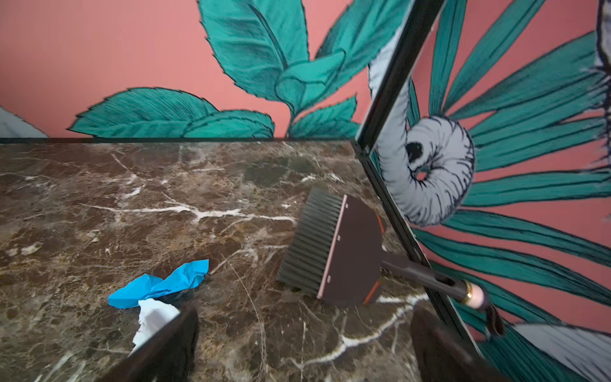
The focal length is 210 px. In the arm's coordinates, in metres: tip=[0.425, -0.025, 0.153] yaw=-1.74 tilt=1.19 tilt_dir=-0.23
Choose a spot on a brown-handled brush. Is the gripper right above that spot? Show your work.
Brown-handled brush: at (336, 259)
Where the gripper would land: (277, 364)
Error right in the image: about 0.069 m
Error up in the image: about 0.104 m
Image right, in the arm's axes = (cos(yaw), sin(yaw)) = (cos(-1.74), sin(-1.74)) = (-0.168, -0.986)
Image up, in the arm's axes = (-sin(yaw), cos(yaw)) = (0.986, -0.168)
Move = error right * image right + error up * image up = 0.069 * (-0.168, -0.986) + 0.104 * (0.986, -0.168) = (0.091, -0.086) m
New position = tip + move = (0.425, -0.025) + (0.091, -0.086) = (0.516, -0.111) m
Distance to move = sqrt(0.091^2 + (-0.086)^2) = 0.125 m
Lined up (within 0.02 m)? 0.125 >= 0.02, so no
